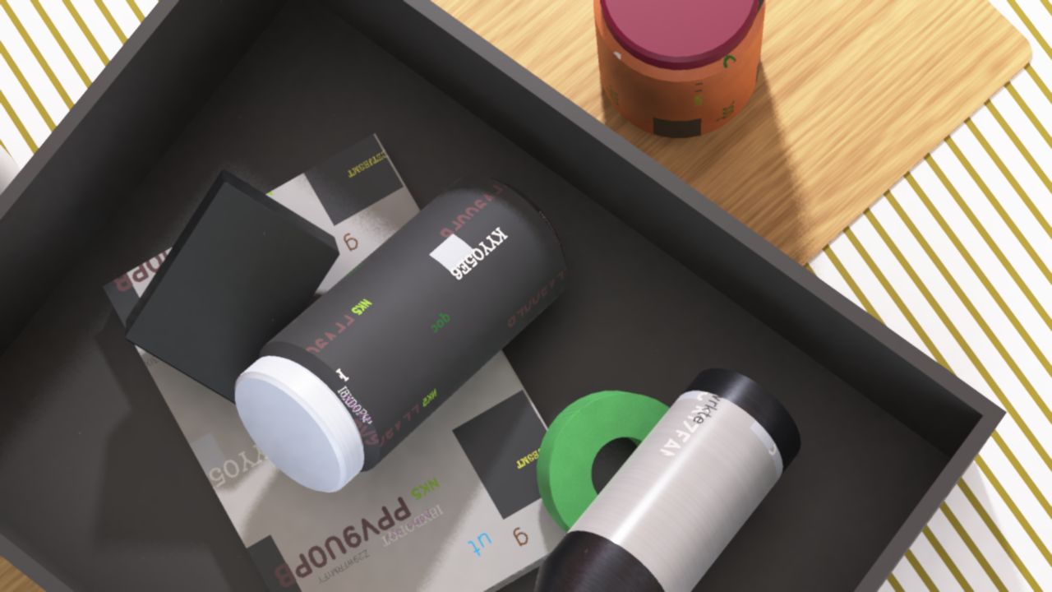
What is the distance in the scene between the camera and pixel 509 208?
1.171 meters

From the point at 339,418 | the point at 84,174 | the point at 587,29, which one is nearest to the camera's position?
the point at 339,418

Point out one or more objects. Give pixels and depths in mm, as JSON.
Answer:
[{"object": "jar", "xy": [401, 333], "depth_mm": 1127}]

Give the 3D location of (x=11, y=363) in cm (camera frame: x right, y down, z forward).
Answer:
(-24.2, 3.2, 123.8)

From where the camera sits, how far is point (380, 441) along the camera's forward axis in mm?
1123

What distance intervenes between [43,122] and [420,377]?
0.262 meters

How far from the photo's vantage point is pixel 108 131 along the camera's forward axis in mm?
1175

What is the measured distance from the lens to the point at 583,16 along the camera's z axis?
4.146ft

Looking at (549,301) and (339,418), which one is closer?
(339,418)

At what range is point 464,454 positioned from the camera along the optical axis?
47.04 inches

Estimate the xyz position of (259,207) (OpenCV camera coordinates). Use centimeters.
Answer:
(-11.7, -3.9, 115.5)

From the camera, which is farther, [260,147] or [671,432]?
[260,147]

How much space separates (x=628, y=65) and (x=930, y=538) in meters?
0.258

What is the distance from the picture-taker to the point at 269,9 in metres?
1.256

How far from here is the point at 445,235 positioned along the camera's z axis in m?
1.158

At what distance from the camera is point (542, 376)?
1223mm

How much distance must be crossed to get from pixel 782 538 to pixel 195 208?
318 millimetres

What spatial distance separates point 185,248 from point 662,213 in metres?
0.211
